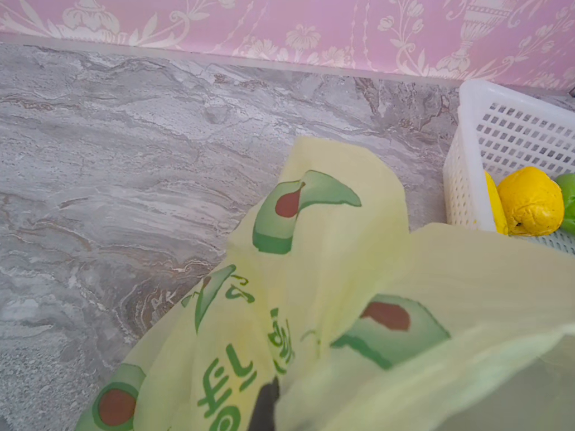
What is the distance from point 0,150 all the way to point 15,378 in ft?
0.650

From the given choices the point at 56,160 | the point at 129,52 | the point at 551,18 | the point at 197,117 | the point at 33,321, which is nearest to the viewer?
the point at 33,321

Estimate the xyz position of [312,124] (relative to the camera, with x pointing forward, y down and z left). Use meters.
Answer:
(0.473, -0.109, -0.030)

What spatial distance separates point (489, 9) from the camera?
1.807 ft

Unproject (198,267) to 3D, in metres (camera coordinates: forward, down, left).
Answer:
(0.333, 0.041, 0.079)

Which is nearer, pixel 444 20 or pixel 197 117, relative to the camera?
pixel 197 117

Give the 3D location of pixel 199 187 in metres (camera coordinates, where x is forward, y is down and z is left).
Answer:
(0.379, -0.028, 0.090)

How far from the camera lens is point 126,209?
34.5 centimetres

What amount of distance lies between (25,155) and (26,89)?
8.8cm

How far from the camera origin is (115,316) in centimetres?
29.5

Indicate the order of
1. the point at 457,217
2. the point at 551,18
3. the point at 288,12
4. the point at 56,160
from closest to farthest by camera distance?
the point at 56,160
the point at 457,217
the point at 288,12
the point at 551,18

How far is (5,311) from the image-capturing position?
10.90 inches

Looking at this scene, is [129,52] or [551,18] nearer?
[129,52]

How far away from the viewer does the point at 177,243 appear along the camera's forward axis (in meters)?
0.340

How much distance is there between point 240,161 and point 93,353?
0.218m

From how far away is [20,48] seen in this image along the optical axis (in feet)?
1.358

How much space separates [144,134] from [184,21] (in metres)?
0.177

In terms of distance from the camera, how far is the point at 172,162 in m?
0.385

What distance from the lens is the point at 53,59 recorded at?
417mm

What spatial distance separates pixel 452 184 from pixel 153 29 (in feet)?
1.353

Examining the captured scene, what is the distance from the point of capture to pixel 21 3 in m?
0.421

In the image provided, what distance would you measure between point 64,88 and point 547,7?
69.3cm

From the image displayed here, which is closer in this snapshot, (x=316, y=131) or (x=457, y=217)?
(x=457, y=217)
